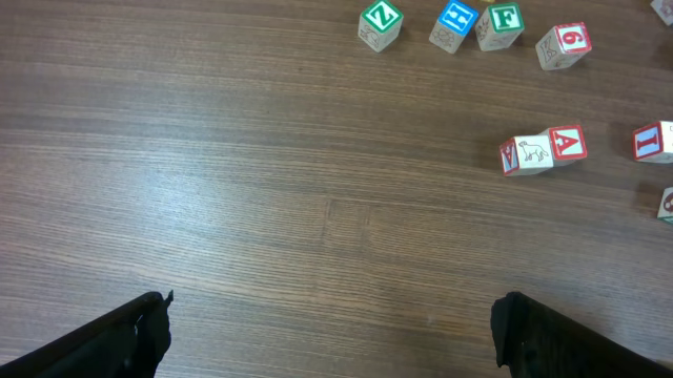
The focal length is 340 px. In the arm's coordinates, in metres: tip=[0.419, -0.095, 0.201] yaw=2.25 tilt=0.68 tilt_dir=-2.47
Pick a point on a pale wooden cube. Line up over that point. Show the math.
Pale wooden cube: at (527, 159)
Where the gripper would land: (335, 280)
Gap right in the picture ≈ 0.163 m
Gap up in the picture ≈ 0.103 m
Picture right, in the arm's axes = (cos(yaw), sin(yaw)) = (cos(2.25), sin(2.25)) = (-0.628, 0.778)
Picture up, in the arm's axes = (-sin(yaw), cos(yaw)) = (-0.778, -0.628)
Move = gap right × picture right + gap up × picture up = 0.163 × (-0.628, 0.778) + 0.103 × (-0.778, -0.628) = (-0.182, 0.062) m
Target = tip + move = (0.419, -0.095) + (-0.182, 0.062) = (0.237, -0.033) m
Length of the move = √((-0.182)² + 0.062²) = 0.192 m
Lined up before the move (within 0.02 m)? 0.192 ≥ 0.02, so no
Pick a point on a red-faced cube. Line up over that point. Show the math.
Red-faced cube: at (653, 137)
Where the gripper would land: (335, 280)
Gap right in the picture ≈ 0.281 m
Gap up in the picture ≈ 0.125 m
Picture right, in the arm's axes = (cos(yaw), sin(yaw)) = (cos(2.25), sin(2.25)) = (-0.628, 0.778)
Picture up, in the arm's axes = (-sin(yaw), cos(yaw)) = (-0.778, -0.628)
Move = gap right × picture right + gap up × picture up = 0.281 × (-0.628, 0.778) + 0.125 × (-0.778, -0.628) = (-0.274, 0.140) m
Target = tip + move = (0.419, -0.095) + (-0.274, 0.140) = (0.145, 0.045) m
Length of the move = √((-0.274)² + 0.140²) = 0.308 m
Lined up before the move (within 0.02 m)? 0.308 ≥ 0.02, so no
